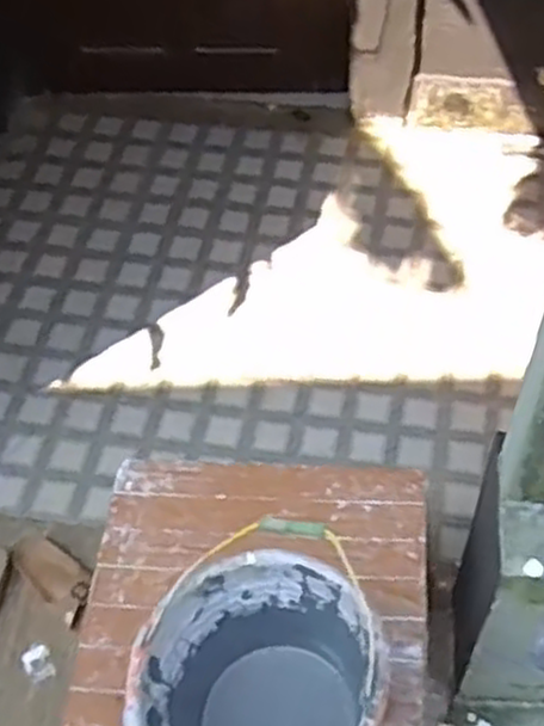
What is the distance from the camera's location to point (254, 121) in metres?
2.52

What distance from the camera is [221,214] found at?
227.9 centimetres

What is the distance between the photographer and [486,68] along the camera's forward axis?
2271 mm

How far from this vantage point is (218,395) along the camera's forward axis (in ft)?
6.40

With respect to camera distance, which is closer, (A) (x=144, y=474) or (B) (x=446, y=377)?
(A) (x=144, y=474)

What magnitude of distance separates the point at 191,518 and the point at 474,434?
2.504 feet

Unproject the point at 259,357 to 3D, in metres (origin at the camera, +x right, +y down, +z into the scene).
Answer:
(-0.026, -0.010, 2.005)

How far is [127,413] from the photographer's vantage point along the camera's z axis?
75.18 inches

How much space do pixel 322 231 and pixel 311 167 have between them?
0.793 ft

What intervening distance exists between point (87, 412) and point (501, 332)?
0.91m

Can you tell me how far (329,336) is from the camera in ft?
6.65

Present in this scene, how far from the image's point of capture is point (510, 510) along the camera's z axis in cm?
109.2

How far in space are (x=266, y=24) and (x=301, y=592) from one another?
6.276 feet

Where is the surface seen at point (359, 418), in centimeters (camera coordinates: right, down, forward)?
(18.5, 11.7, 187.0)

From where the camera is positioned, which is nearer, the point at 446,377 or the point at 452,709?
the point at 452,709

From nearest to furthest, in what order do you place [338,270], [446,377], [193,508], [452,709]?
[193,508] → [452,709] → [446,377] → [338,270]

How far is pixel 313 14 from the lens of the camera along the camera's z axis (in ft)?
8.31

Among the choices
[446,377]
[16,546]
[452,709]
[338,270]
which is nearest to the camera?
[452,709]

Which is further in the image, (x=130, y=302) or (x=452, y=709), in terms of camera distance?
(x=130, y=302)

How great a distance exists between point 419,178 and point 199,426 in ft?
2.98

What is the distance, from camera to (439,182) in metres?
2.29

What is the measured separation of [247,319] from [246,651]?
105.8 cm

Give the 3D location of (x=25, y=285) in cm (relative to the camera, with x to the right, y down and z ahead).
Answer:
(-58.2, -17.9, 221.4)
